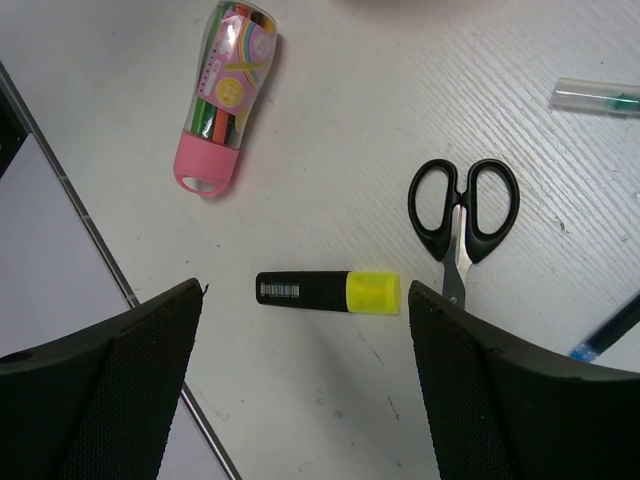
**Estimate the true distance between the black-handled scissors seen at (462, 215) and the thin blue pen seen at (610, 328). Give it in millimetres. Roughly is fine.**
That's roughly 99 mm.

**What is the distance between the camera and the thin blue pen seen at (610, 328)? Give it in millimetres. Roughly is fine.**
It's roughly 210 mm from the lens.

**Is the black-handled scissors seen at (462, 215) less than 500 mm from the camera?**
Yes

